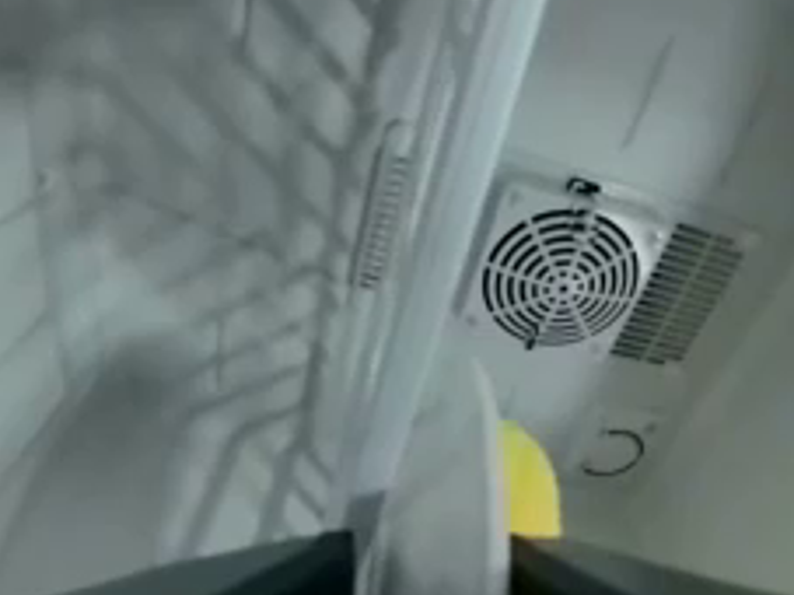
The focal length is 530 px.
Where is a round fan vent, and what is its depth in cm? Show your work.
Location: (561, 278)
Edge pixels: (489, 313), (630, 242)
Size in pixels = sqrt((630 - 489)^2 + (313 - 242)^2) = 158 px
True size: about 8.0 cm
Distance from the camera = focal length * true size / size in pixels = 530 * 8.0 / 158 = 26.8 cm
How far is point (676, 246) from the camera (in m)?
0.262
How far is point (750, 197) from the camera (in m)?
0.247
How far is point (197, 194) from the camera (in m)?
0.247
